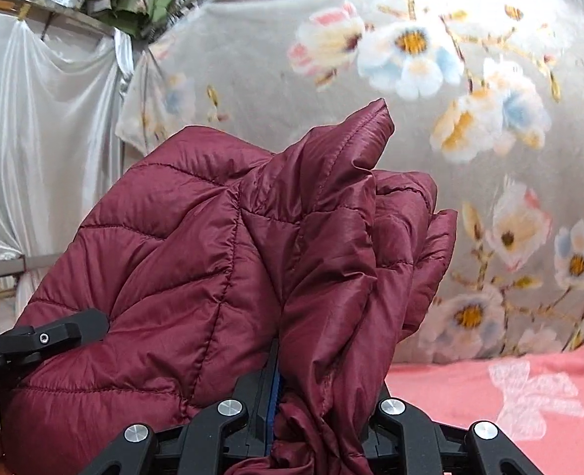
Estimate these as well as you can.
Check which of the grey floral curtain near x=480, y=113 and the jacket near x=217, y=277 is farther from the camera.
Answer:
The grey floral curtain.
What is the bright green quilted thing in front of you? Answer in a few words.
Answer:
It's burgundy, not green: a puffy quilted garment.
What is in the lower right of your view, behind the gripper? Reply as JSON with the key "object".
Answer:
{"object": "pink fabric with a pale bow print"}
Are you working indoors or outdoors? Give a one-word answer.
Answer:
Indoors
